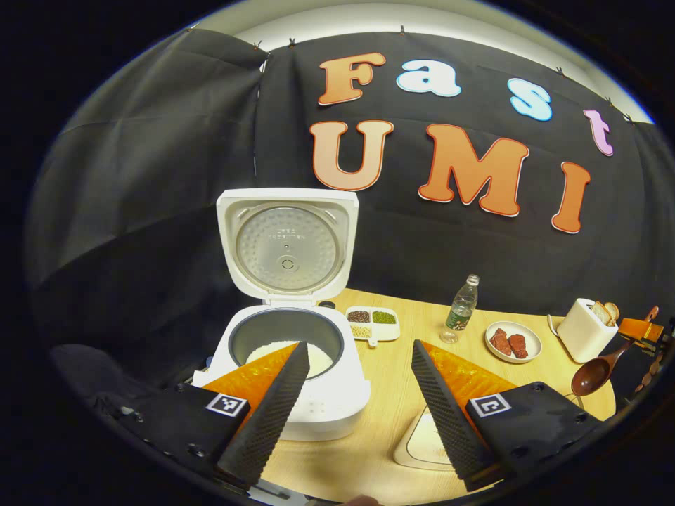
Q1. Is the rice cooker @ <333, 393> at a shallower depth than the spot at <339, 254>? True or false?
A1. true

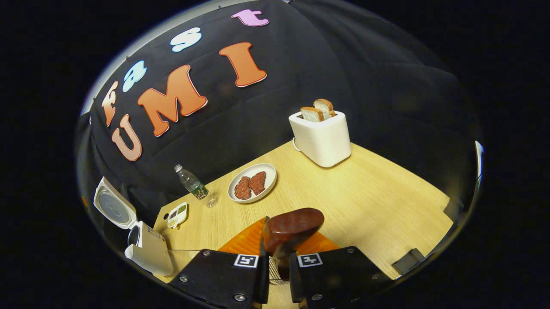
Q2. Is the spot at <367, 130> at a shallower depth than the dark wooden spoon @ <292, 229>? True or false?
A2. false

